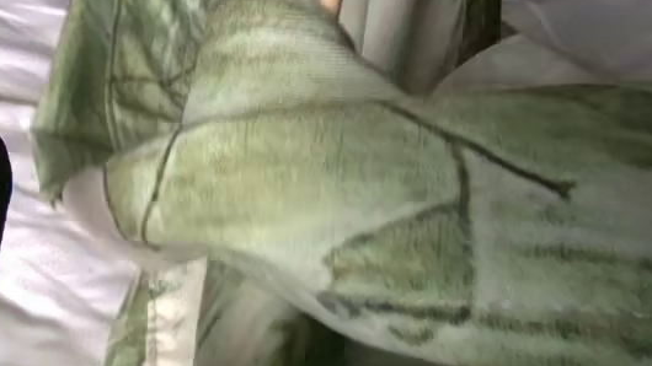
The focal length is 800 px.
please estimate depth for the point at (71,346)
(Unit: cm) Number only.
45.5
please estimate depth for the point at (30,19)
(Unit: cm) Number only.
61.9
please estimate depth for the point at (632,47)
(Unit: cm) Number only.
115.6
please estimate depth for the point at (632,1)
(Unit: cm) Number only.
112.1
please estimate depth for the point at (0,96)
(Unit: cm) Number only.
56.6
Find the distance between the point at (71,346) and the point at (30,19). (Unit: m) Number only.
0.299
